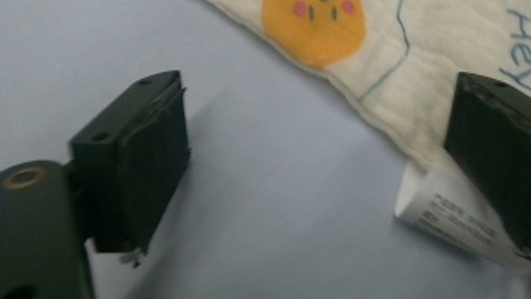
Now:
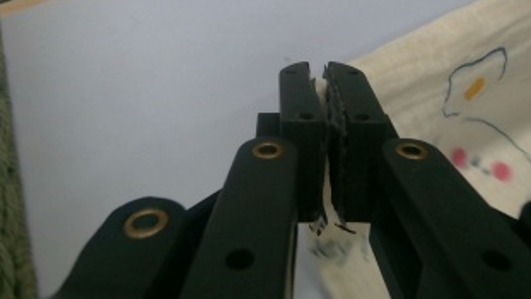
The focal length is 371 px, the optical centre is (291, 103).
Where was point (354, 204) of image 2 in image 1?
on the gripper
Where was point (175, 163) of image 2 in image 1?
out of view
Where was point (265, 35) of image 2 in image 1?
out of view
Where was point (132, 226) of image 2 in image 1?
on the gripper
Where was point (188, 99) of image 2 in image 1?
out of view
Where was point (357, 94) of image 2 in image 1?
on the gripper
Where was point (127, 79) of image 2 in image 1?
out of view
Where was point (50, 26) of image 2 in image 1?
out of view
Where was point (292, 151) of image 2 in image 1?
on the gripper
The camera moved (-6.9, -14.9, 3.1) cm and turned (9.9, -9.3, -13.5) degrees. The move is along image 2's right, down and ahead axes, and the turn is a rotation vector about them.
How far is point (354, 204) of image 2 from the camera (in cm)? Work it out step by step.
In image 1: it moves with the camera, so can't triangulate
Depth ~ 8.4 cm
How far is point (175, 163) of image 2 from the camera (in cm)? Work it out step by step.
In image 1: out of view, so can't triangulate
Depth ~ 17.4 cm
